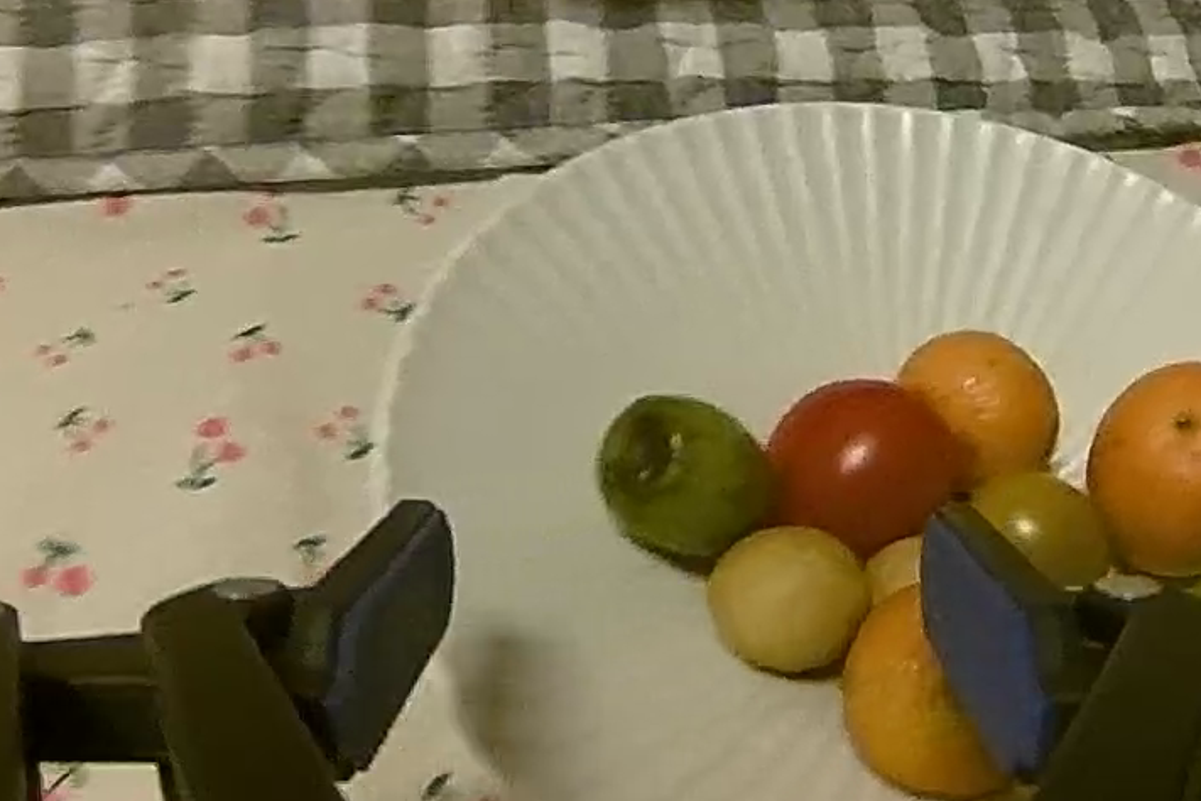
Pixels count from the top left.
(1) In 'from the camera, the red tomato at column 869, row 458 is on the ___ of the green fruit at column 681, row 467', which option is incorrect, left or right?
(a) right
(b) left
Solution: (b)
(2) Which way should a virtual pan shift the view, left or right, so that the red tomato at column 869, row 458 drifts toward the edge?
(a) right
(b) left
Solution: (b)
